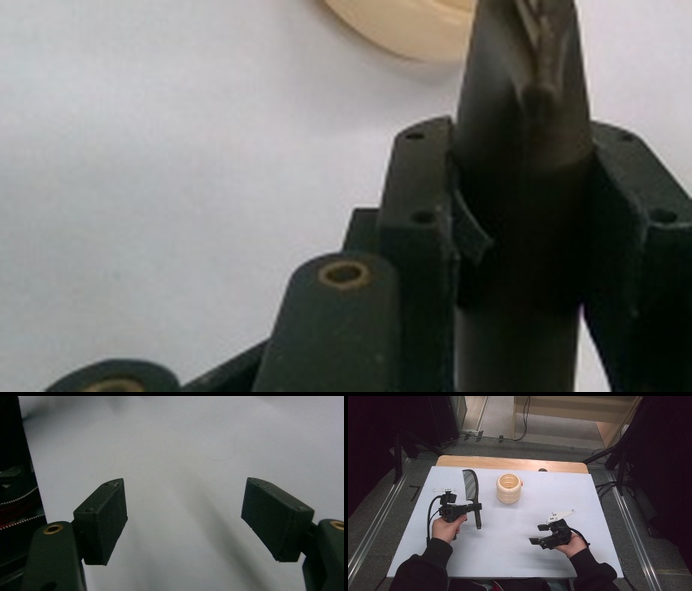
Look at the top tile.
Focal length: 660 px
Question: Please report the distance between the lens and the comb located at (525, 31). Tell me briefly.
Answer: Around 84 mm.

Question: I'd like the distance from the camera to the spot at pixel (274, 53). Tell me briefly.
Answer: Somewhere near 211 mm.

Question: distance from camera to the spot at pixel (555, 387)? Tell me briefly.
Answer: 97 mm from the camera.

